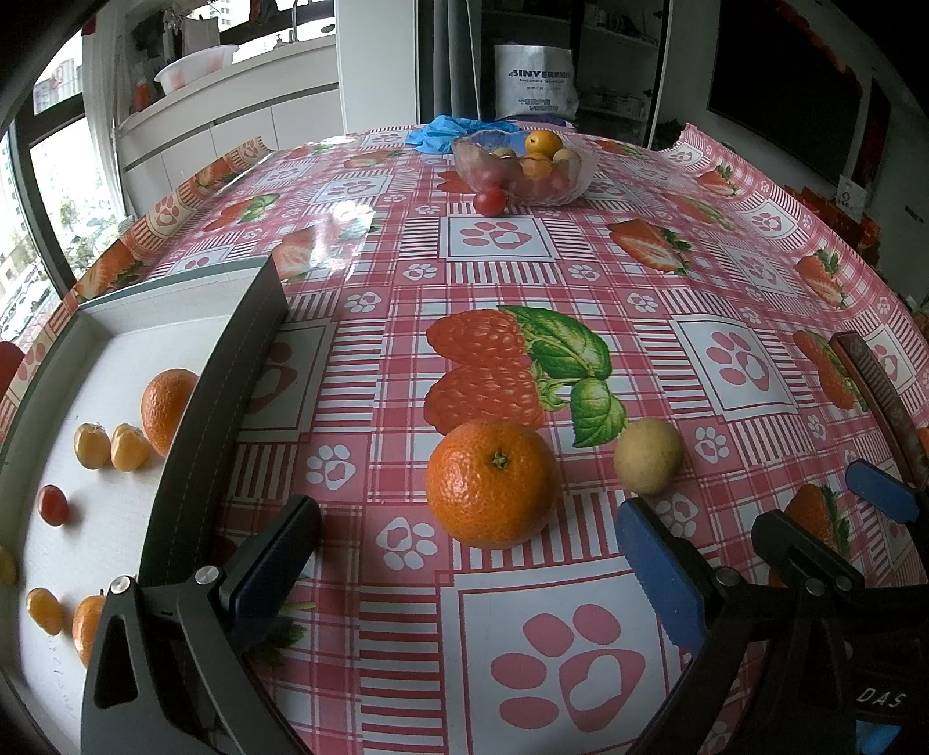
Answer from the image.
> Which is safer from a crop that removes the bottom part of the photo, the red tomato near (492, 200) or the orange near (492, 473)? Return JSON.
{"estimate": "the red tomato"}
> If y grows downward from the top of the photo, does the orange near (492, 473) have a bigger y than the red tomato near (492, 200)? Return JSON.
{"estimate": "yes"}
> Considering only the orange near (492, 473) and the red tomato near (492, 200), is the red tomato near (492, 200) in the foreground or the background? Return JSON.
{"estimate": "the background"}
